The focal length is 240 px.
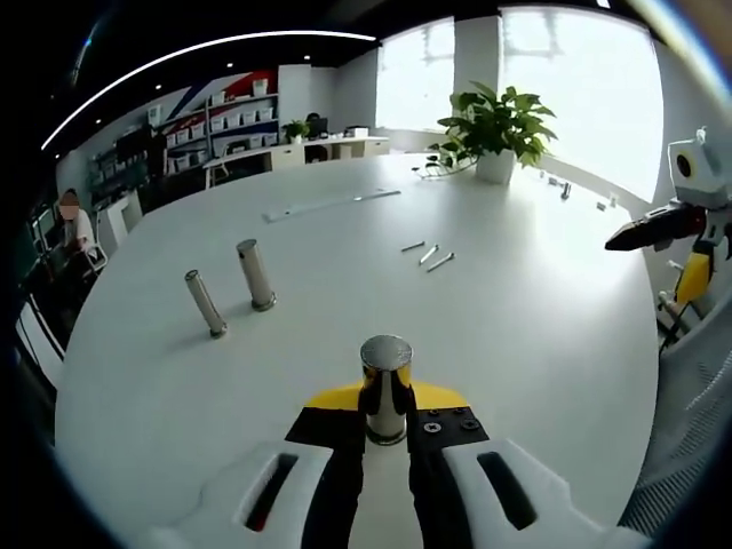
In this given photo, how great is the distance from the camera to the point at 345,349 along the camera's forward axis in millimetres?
178

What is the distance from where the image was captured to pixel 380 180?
0.621 m

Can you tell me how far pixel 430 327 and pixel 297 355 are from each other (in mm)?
110

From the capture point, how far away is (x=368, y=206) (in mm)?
438

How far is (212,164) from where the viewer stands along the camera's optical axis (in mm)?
2078

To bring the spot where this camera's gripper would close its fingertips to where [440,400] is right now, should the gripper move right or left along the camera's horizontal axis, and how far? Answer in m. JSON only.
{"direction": "right", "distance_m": 0.021}

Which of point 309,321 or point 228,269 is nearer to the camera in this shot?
point 309,321

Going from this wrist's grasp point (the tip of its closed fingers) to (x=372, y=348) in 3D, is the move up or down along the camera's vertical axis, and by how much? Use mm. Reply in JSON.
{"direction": "up", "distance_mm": 31}

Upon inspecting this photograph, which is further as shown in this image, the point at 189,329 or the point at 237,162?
the point at 237,162

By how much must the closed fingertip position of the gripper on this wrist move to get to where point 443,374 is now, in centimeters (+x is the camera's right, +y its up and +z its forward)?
(4.1, -1.0, 4.5)

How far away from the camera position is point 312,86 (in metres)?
3.895

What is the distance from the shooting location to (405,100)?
297.3cm

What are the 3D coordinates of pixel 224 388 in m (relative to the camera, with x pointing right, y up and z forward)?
(-0.116, -0.081, 0.138)

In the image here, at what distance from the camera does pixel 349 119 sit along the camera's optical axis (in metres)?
4.254

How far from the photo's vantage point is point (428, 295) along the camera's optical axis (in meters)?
0.232

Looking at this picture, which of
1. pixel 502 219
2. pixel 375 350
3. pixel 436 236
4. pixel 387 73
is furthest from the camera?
pixel 387 73

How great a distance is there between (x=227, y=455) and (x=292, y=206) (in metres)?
0.439

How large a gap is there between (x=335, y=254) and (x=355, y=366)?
0.162 metres

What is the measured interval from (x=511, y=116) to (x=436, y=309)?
29.15 inches

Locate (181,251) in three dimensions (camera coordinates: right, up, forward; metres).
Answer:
(-0.341, 0.048, 0.307)

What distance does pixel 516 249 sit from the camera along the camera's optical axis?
318 millimetres

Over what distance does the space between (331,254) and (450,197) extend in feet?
1.126

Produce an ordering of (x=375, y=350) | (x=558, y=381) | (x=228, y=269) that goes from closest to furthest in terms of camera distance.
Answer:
(x=375, y=350) → (x=558, y=381) → (x=228, y=269)

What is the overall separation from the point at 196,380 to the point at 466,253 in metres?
0.327

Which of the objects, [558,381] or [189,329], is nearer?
[558,381]

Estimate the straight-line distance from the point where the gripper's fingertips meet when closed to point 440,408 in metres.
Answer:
0.038

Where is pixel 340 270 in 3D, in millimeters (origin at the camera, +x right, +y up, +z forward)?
(-45, 10, 264)
